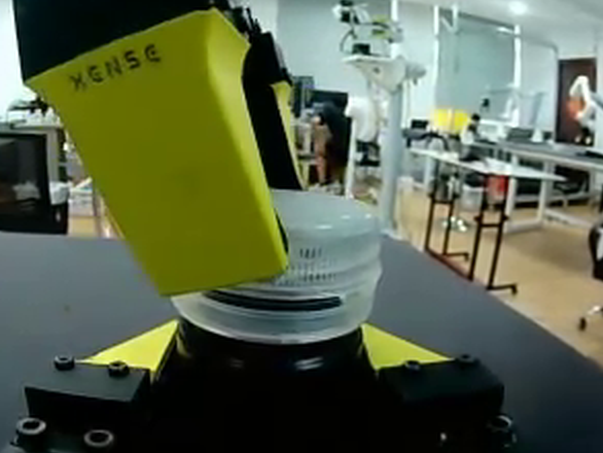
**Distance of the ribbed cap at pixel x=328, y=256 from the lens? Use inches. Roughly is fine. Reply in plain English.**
Roughly 3 inches.

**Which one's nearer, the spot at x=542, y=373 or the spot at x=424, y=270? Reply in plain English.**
Pretty sure it's the spot at x=542, y=373.

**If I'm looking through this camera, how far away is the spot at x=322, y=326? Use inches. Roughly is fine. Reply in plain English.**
That's 3 inches.

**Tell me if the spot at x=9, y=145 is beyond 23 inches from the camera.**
yes

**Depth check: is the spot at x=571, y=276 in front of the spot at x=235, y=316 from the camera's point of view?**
no

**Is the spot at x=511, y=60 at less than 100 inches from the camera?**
no

